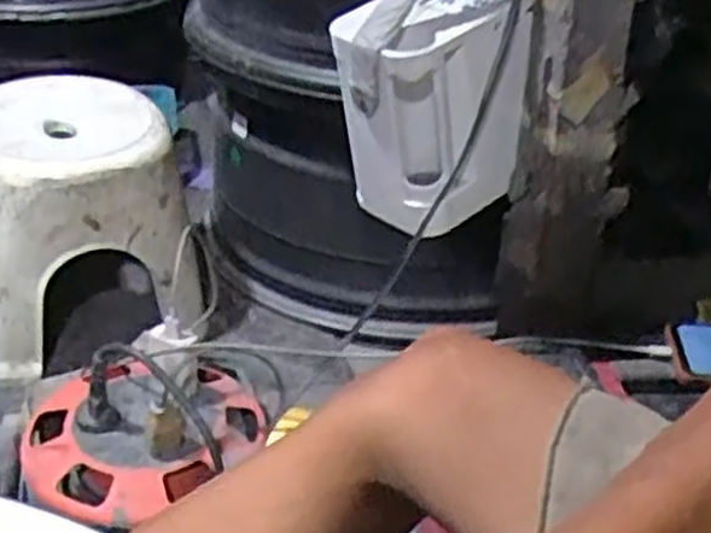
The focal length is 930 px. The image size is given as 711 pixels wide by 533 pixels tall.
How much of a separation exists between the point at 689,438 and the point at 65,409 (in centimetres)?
59.2

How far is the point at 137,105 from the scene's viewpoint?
1.002 meters

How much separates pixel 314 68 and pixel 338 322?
28.9cm

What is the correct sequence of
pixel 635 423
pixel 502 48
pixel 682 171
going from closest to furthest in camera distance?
1. pixel 635 423
2. pixel 502 48
3. pixel 682 171

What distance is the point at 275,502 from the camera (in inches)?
22.24

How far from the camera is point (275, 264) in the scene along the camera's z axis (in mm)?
1051

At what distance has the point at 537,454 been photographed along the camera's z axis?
21.25 inches

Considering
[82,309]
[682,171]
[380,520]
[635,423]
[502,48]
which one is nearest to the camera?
[635,423]

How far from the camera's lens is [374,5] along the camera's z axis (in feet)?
2.108

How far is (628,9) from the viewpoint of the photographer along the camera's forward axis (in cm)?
64.8

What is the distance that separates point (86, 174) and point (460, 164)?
0.374m

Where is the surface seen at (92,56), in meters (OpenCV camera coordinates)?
(-0.376, -0.301, 1.335)

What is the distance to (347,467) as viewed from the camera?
0.550 metres

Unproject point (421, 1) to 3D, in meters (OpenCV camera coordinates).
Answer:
(0.046, -0.185, 0.653)

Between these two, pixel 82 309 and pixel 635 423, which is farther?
pixel 82 309

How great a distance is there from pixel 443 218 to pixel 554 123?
0.358 ft

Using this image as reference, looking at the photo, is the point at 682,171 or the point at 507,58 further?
the point at 682,171

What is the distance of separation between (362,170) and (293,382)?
326 millimetres

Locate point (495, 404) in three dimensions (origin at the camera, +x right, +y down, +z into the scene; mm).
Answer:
(81, 80, 539)

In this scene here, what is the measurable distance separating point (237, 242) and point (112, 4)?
16.50 inches

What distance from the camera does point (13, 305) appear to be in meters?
0.902

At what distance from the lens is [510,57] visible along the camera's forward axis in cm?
68.0

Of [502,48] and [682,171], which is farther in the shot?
[682,171]
